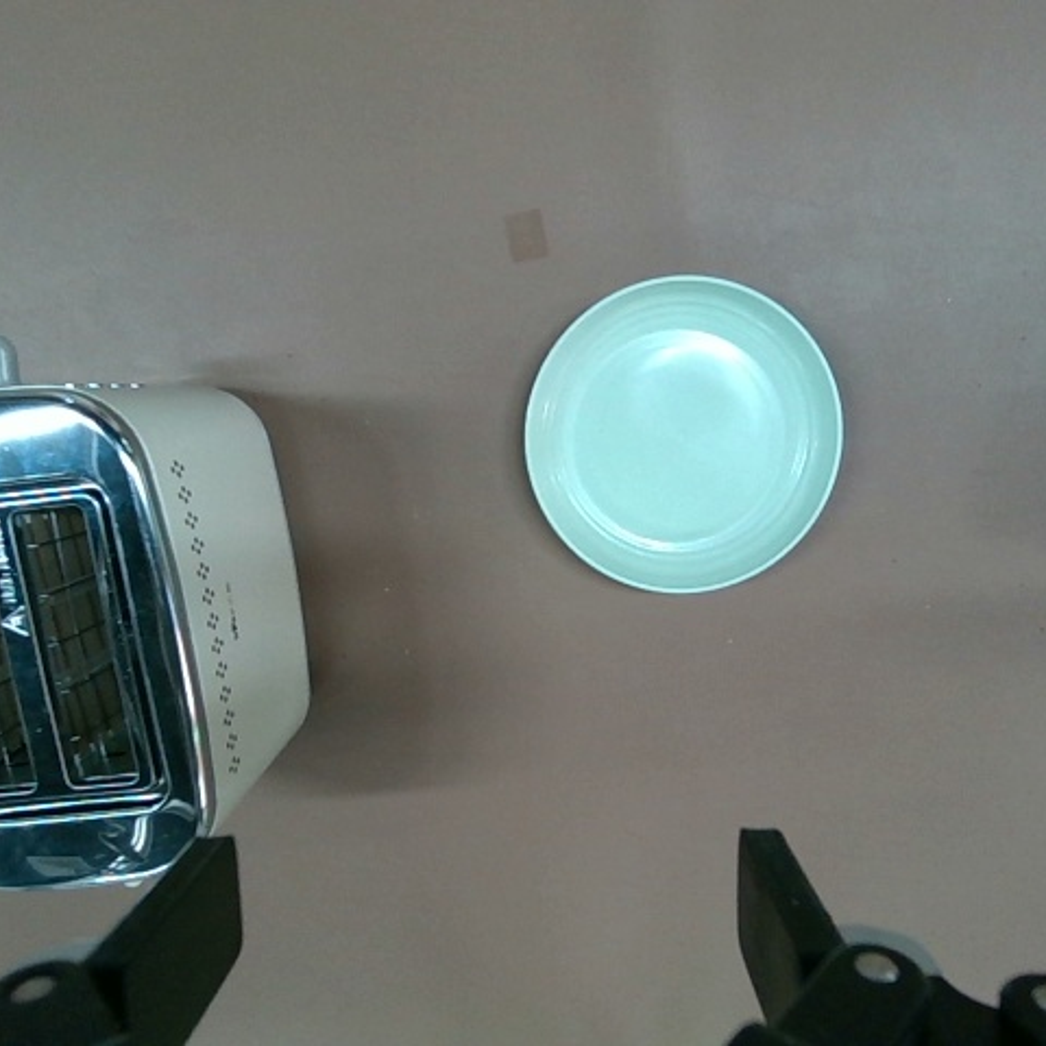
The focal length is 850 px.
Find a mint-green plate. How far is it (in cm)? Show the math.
Pixel: (683, 415)
Edge pixels: (526, 434), (842, 434)
Size in the image = 842 − 526 = 316 px
Actual size ≈ 19.9 cm
Depth = focal length × actual size / size in the image = 850 × 19.9 / 316 = 53.5 cm
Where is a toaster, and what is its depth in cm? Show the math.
Pixel: (73, 554)
Edge pixels: (37, 386), (136, 880)
Size in the image = √((136 − 37)² + (880 − 386)²) = 504 px
Actual size ≈ 24.5 cm
Depth = focal length × actual size / size in the image = 850 × 24.5 / 504 = 41.3 cm
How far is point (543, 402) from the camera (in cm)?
53.5
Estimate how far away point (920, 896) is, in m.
0.61
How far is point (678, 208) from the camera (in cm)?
52.9
